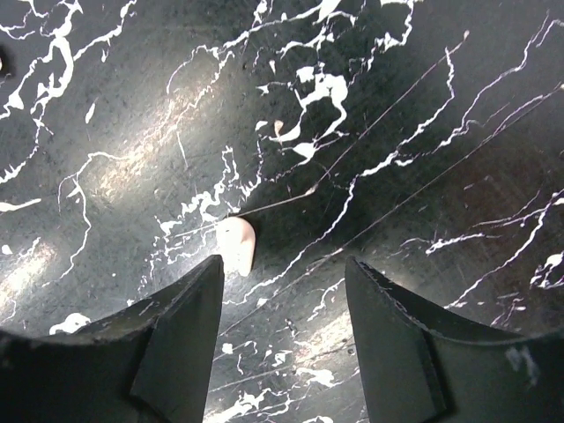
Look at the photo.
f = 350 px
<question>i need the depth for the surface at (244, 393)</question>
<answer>approximately 200 millimeters</answer>
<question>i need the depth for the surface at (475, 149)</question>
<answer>approximately 157 millimeters</answer>
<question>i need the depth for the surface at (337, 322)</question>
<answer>approximately 184 millimeters</answer>
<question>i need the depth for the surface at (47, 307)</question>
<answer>approximately 200 millimeters</answer>
